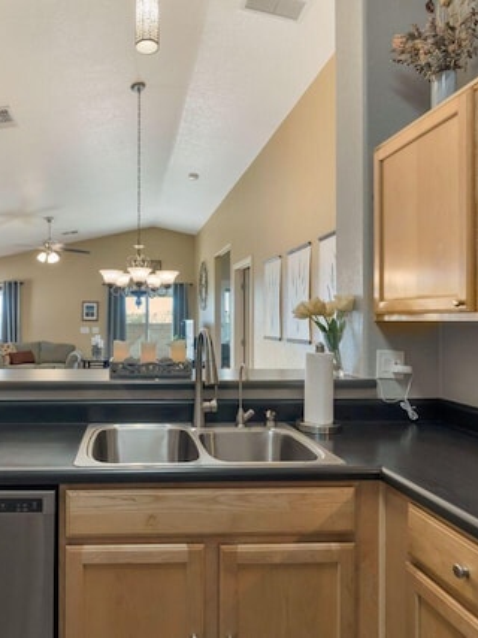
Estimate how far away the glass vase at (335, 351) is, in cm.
208.4
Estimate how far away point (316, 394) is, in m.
1.80
